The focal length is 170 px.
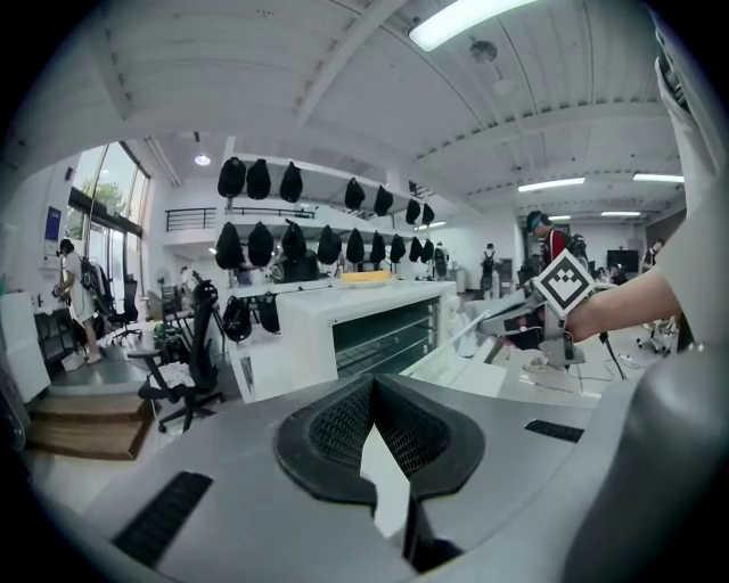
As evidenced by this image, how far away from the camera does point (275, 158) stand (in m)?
0.885

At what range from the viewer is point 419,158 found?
2.318 meters

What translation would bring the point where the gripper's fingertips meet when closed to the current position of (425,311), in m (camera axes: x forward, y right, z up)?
(0.359, 0.149, -0.008)

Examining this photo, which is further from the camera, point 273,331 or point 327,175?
point 327,175

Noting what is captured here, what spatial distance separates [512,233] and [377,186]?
433.5cm

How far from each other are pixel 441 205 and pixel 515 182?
2.039m

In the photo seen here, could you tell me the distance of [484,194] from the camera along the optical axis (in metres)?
3.225

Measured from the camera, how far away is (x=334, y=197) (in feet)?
5.309

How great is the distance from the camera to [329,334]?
220 mm

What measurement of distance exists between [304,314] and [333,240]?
0.952 meters

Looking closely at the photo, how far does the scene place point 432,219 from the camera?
5.947 ft

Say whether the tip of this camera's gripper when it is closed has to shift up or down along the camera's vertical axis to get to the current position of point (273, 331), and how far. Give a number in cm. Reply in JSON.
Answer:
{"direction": "down", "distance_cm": 20.3}

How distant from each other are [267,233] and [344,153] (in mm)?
1765

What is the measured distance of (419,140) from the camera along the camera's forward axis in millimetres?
1911

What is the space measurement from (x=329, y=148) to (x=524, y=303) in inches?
96.10

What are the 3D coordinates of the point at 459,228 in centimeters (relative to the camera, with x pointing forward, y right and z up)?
(451.2, 261.0, 178.2)

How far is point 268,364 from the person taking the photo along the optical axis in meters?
0.566

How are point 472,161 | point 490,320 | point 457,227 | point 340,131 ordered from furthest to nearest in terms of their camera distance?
1. point 457,227
2. point 472,161
3. point 340,131
4. point 490,320

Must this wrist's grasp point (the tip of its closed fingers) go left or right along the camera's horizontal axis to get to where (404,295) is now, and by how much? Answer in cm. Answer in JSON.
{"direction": "right", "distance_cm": 6.0}

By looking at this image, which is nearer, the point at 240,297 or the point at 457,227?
the point at 240,297

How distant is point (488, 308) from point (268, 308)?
6.704ft

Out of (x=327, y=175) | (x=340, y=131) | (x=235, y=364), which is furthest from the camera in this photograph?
(x=340, y=131)

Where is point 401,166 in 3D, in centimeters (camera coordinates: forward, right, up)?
(220.6, 47.2, 181.6)

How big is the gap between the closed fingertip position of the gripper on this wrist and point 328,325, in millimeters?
124

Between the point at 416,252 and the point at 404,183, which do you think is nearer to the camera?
the point at 416,252

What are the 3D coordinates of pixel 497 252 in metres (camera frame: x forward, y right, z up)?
(3.980, 3.446, 1.013)

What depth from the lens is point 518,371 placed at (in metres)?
1.360
